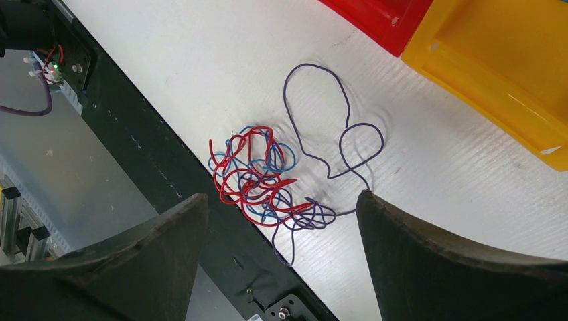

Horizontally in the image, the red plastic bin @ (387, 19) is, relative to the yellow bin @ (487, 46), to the left.
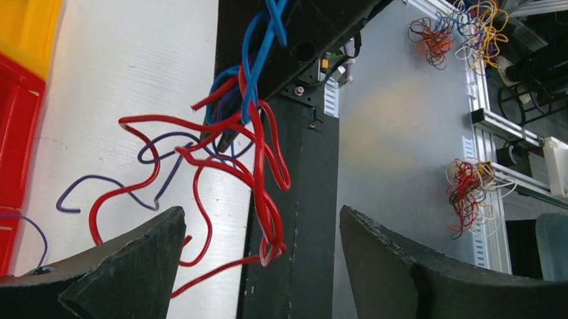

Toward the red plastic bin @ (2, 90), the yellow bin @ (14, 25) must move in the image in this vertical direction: down.
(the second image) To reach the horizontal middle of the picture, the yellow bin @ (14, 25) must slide right.
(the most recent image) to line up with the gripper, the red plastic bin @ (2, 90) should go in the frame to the right.
